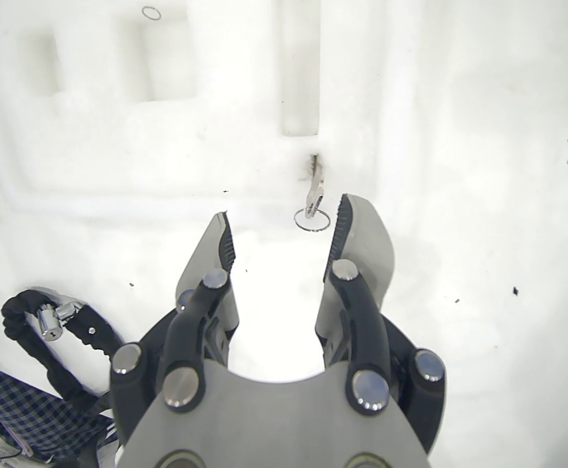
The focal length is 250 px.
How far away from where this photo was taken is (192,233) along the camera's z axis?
0.227m

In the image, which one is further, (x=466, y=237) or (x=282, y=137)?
(x=466, y=237)

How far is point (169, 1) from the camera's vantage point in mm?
123

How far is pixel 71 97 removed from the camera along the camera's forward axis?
15.6cm

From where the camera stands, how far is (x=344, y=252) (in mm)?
95

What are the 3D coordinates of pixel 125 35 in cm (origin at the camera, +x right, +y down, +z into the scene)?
(-9.5, -11.7, 13.5)

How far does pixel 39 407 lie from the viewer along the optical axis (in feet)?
1.754

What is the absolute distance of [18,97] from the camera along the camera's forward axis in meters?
0.162

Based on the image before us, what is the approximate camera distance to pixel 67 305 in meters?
0.286

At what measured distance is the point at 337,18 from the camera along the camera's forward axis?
0.368 feet

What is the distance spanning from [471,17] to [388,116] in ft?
0.272

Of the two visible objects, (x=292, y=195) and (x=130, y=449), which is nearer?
(x=130, y=449)

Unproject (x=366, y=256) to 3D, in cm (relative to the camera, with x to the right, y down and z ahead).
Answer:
(3.0, 0.9, 9.4)

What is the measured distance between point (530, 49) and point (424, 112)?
0.223 ft

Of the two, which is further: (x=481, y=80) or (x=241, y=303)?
(x=241, y=303)

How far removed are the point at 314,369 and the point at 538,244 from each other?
22.5cm

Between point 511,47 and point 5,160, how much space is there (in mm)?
368

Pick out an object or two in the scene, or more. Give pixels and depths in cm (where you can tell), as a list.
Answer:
- white foam block (115, 158): 16.9 cm
- thin ring (312, 219)
- small silver key (316, 186): 14.3 cm
